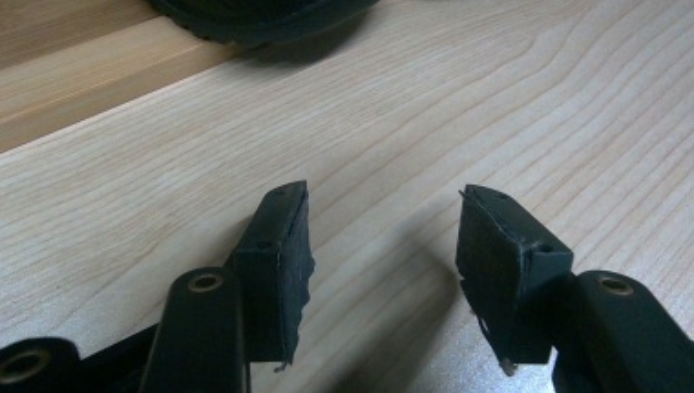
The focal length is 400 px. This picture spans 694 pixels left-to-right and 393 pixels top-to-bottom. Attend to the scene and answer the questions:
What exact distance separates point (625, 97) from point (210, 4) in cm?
15.3

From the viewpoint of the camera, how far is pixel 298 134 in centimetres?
13.0

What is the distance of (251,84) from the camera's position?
138mm

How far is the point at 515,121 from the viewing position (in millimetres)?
141

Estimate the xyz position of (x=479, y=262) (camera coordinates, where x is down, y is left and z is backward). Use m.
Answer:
(0.014, -0.028, -0.083)

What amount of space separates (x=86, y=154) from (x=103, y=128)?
10mm

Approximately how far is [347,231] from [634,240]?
3.51 inches

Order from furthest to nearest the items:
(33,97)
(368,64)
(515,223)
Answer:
(368,64), (33,97), (515,223)

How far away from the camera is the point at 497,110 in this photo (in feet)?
0.468

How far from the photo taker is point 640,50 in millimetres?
167

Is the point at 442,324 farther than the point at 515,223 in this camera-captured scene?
Yes

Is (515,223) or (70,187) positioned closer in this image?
(515,223)

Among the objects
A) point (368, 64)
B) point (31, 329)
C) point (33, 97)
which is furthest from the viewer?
point (368, 64)

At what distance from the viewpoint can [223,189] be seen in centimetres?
11.8

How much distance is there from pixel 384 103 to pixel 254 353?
0.096 m

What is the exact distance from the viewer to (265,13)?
116mm

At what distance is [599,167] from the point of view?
134mm

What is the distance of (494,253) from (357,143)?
66 mm

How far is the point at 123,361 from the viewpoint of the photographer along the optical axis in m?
0.060

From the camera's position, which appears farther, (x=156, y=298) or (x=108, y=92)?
(x=108, y=92)

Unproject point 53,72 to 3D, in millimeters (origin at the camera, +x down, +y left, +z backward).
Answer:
(-38, 89, -121)

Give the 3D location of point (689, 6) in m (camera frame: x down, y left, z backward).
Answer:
(-0.088, -0.160, -0.185)
